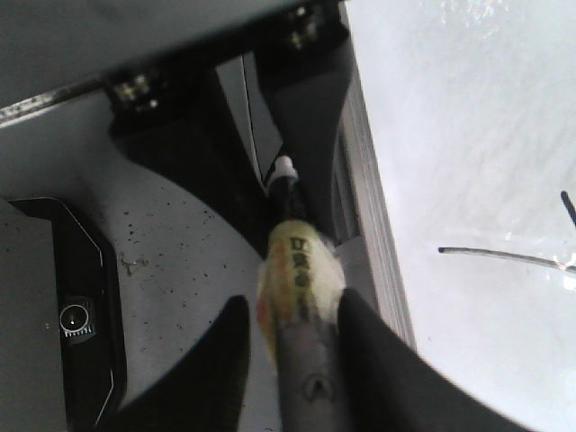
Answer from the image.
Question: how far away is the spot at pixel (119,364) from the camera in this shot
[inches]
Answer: 35.3 inches

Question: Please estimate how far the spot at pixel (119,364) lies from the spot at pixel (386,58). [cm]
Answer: 84.2 centimetres

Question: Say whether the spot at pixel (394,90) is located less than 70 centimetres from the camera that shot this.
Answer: yep

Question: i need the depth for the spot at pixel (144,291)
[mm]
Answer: 994 millimetres

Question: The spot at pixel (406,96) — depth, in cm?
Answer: 27.9 centimetres

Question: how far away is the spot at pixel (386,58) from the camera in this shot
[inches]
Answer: 11.4 inches

